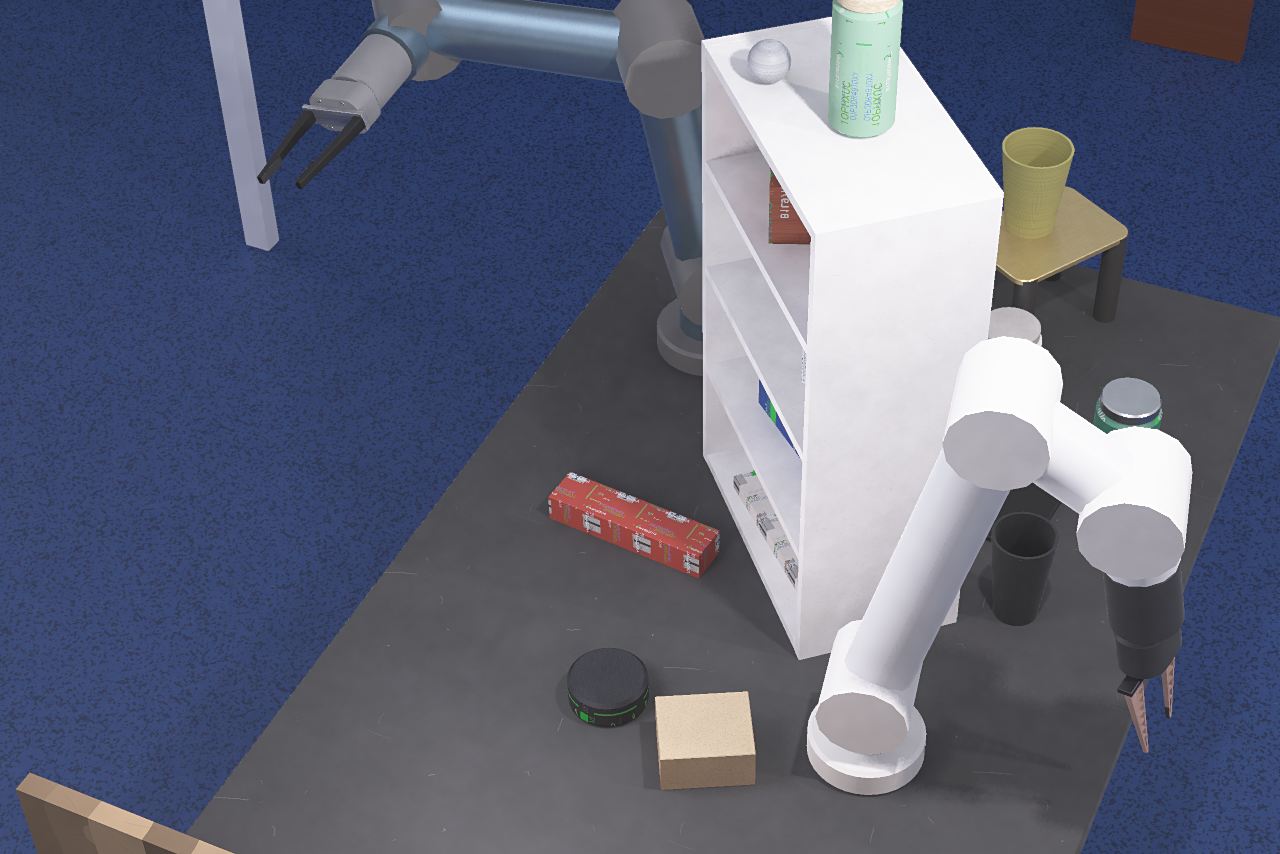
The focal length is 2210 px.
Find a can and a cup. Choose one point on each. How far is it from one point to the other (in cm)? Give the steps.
Can: at (608, 687), depth ≈ 228.6 cm
Cup: at (1021, 565), depth ≈ 230.7 cm
Offset across the image ≈ 44.9 cm
Depth offset = 230.7 − 228.6 = 2.1 cm
Total distance = √(offset across the image² + depth offset²) = √(44.9² + 2.1²) = 44.9 cm
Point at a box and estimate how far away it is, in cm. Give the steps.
Location: (634, 524)
Edge pixels: (553, 492), (715, 556)
Apparent size = √((715 − 553)² + (556 − 492)²) = 174 px
True size ≈ 20.2 cm
Distance from the camera = focal length × true size ÷ apparent size = 2210 × 20.2 ÷ 174 = 256.6 cm
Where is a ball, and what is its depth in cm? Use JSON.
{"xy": [769, 61], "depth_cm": 211.9}
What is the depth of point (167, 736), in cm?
331.9
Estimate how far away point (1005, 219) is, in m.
2.682
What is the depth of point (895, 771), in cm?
220.0
